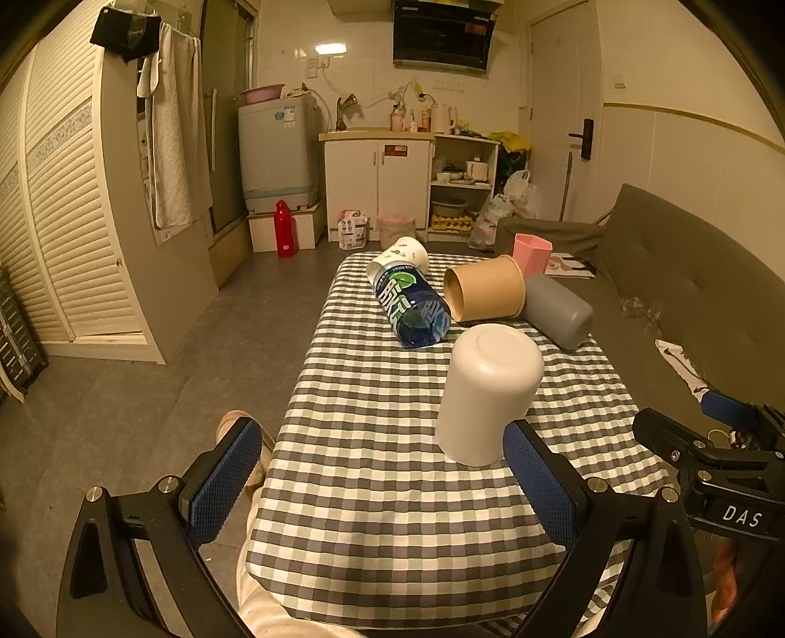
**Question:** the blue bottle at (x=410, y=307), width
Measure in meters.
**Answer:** 0.059 m

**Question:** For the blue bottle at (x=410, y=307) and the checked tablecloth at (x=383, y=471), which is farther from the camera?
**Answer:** the blue bottle

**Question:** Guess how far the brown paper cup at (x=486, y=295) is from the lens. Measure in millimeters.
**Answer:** 357 mm

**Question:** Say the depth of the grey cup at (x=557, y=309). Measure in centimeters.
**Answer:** 33.4 cm

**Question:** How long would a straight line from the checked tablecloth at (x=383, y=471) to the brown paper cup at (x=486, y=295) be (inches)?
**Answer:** 9.6 in

